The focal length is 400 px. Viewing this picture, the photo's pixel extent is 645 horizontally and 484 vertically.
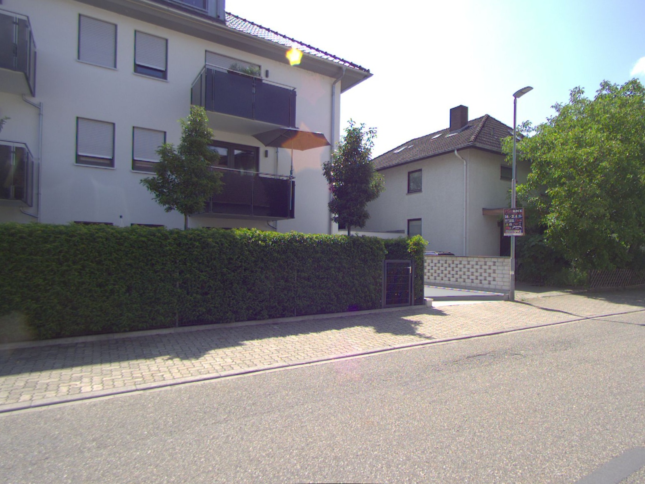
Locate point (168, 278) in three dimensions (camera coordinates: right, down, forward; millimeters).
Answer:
(-2921, 674, 7674)

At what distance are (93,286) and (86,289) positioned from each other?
0.36 ft

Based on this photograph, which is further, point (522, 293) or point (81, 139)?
point (522, 293)

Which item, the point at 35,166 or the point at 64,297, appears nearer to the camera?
the point at 64,297

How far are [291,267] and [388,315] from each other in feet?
8.39

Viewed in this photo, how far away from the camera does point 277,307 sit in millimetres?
8797

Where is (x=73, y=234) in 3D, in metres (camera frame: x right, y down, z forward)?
(-4.14, -0.12, 6.81)

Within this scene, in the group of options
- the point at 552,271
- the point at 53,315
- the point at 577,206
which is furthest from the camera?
the point at 552,271

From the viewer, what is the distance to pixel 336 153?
1096 centimetres

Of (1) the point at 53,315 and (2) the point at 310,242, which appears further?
(2) the point at 310,242

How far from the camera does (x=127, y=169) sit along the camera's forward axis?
1188 cm

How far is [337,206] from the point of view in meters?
11.0

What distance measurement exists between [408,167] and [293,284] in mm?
16194

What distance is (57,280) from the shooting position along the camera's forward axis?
22.2 ft

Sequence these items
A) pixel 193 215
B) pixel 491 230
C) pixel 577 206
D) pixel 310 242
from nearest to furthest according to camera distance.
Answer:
pixel 310 242 < pixel 193 215 < pixel 577 206 < pixel 491 230

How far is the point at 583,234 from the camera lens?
15590 mm

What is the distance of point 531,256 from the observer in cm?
1850

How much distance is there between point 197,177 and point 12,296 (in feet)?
12.2

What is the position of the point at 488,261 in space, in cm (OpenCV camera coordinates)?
(577, 66, 1355)

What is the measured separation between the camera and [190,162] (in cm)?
854

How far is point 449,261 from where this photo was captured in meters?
14.9

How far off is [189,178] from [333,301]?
422 centimetres

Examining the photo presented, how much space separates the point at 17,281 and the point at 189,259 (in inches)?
103
